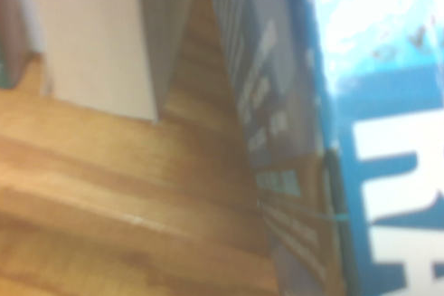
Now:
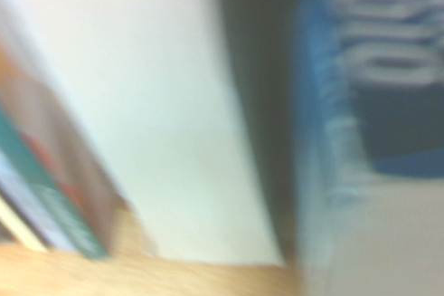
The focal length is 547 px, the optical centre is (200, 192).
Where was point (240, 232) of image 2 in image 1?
[123, 77]
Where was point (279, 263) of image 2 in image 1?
[155, 120]
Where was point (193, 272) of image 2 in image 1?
[81, 114]
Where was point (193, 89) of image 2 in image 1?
out of view
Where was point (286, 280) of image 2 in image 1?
[156, 133]
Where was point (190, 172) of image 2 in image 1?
[85, 0]
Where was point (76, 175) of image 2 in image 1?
out of view
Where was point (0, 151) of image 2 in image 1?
out of view
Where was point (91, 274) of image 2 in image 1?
out of view
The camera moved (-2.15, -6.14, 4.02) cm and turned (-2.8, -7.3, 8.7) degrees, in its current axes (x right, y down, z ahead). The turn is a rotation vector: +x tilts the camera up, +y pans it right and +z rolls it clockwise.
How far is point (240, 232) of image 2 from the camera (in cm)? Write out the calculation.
In image 1: (123, 77)
Lens distortion: small
Corrected for the turn = (123, 77) rotated by (2.8, 7.3, -8.7) degrees = (174, 58)
Disparity in y = 58 - 232 = -174 px
Pixels from centre = 58 - 192 = -134 px
Depth = (focal length · move down - pixels from centre · move ahead) / disparity = (547 · (-6.14) - (-134) · 4.02) / (-174) = (-3358.58 - (-538.68)) / (-174) = -2819.9 / (-174) = 16.2 cm
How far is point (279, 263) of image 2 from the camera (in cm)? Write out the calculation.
In image 1: (155, 120)
Lens distortion: small
Corrected for the turn = (155, 120) rotated by (2.8, 7.3, -8.7) degrees = (212, 95)
Disparity in y = 95 - 263 = -168 px
Pixels from centre = 95 - 192 = -97 px
Depth = (focal length · move down - pixels from centre · move ahead) / disparity = (547 · (-6.14) - (-97) · 4.02) / (-168) = (-3358.58 - (-389.94)) / (-168) = -2968.64 / (-168) = 17.7 cm
